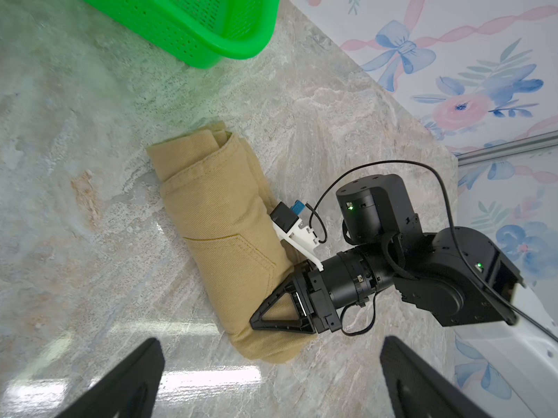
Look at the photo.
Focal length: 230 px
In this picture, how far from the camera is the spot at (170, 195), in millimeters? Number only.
233
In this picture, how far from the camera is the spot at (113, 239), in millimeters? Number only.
242
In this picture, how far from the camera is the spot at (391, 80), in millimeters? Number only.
556
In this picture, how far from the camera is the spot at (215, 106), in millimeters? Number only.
319
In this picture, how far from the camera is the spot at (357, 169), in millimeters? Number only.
459
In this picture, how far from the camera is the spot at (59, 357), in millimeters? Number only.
211
